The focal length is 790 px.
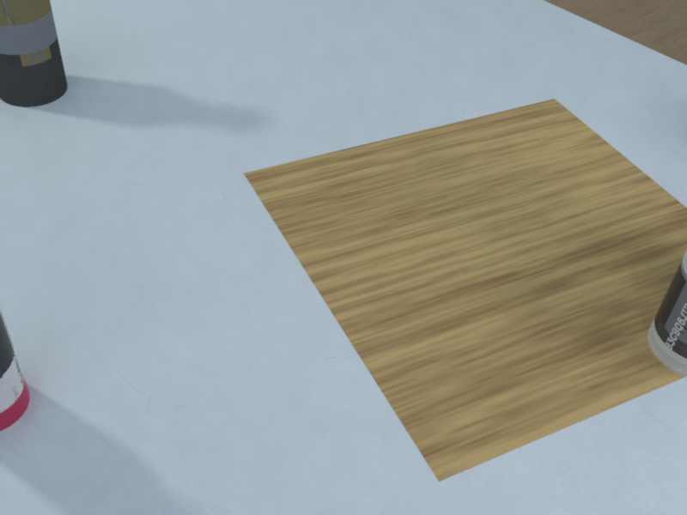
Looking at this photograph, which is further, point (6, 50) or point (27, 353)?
point (6, 50)

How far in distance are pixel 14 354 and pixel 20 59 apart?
0.326 meters

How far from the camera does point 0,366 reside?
16.96 inches

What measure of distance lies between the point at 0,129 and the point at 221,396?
0.348 metres

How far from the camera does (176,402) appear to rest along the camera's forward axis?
0.477 metres

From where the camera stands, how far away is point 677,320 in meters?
0.496

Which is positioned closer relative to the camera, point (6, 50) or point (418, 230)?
point (418, 230)

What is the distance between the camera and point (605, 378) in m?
0.508

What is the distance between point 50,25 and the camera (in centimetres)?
67.3

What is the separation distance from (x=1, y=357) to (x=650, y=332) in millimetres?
404

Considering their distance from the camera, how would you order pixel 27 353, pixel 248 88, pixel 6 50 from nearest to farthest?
pixel 27 353, pixel 6 50, pixel 248 88

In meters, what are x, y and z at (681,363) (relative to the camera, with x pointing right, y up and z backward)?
(0.217, -0.068, -0.508)

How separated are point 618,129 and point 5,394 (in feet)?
1.828

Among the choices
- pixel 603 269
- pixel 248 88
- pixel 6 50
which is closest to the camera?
pixel 603 269

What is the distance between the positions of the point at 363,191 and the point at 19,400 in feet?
0.993

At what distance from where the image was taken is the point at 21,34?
655mm

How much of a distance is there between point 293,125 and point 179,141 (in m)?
0.100

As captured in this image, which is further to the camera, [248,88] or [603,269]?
[248,88]

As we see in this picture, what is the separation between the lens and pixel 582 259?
0.590m

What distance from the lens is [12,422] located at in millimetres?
459

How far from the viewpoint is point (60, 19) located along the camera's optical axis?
82.0 cm

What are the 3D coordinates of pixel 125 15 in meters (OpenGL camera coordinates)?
(-0.229, 0.254, -0.833)

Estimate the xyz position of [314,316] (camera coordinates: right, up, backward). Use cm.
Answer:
(-1.9, -4.0, -53.4)
